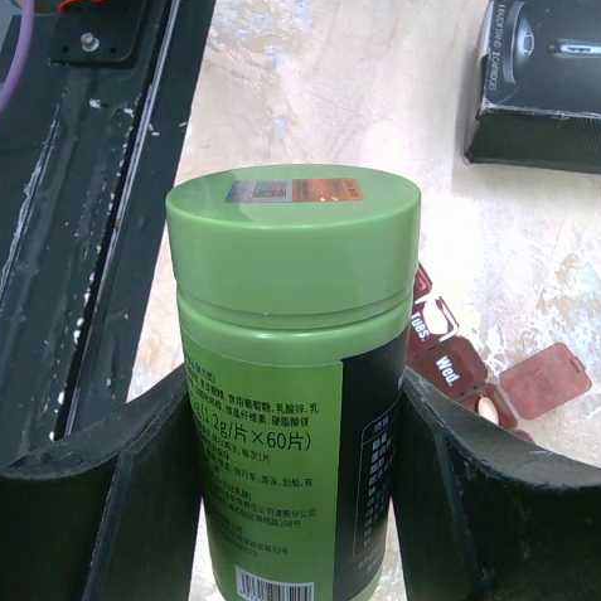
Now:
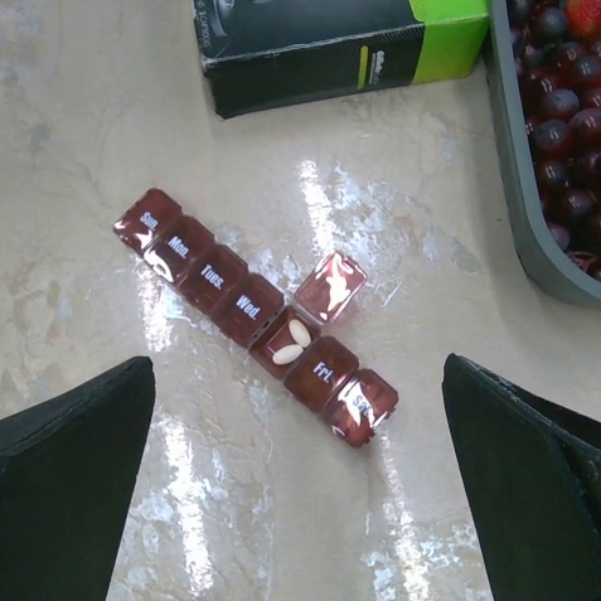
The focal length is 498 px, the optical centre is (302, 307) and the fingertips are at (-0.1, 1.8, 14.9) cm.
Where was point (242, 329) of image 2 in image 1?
[436, 389]
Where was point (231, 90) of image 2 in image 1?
[494, 138]
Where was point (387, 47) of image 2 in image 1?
out of view
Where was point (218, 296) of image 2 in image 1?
[419, 348]
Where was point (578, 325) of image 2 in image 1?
out of view
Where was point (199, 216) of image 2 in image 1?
[421, 257]
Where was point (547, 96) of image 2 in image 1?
out of view
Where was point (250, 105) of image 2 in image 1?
[503, 157]
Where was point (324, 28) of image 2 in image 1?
out of view
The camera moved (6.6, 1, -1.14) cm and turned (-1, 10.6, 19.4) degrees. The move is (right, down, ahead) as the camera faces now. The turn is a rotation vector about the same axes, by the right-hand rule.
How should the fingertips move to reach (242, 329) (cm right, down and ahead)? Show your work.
In image 1: (436, 389)
Lens distortion: small
Without the rotation = (436, 389) rotated by (1, -10.6, -19.4) degrees = (360, 345)
Disparity in x = 360 - 242 = 118 px
Pixels from centre = 360 - 302 = 58 px
Depth = (focal length * move right - pixels from centre * move ahead) / disparity = (498 * 6.6 - 58 * (-1.14)) / 118 = (3286.8 - (-66.12)) / 118 = 3352.92 / 118 = 28.4 cm
Right of the camera = (x - centre x) * depth / focal length = (242 - 302) * 28.4 / 498 = -3.4 cm
Down from the camera = (y - centre y) * depth / focal length = (329 - 307) * 28.4 / 498 = 1.3 cm
Offset = (right, down, depth) - fingertips = (-3.4, 1.3, 28.4) - (-0.1, 1.8, 14.9) = (-3.3, -0.5, 13.5) cm
Between the fingers? no
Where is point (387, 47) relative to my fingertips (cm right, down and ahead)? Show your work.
In image 1: out of view, so can't triangulate
Depth: about 30.7 cm
Right of the camera: about 5.3 cm
Down from the camera: about -16.2 cm
Offset = (right, down, depth) - fingertips = (5.3, -16.2, 30.7) - (-0.1, 1.8, 14.9) = (5.4, -18.0, 15.8) cm
Between the fingers? no
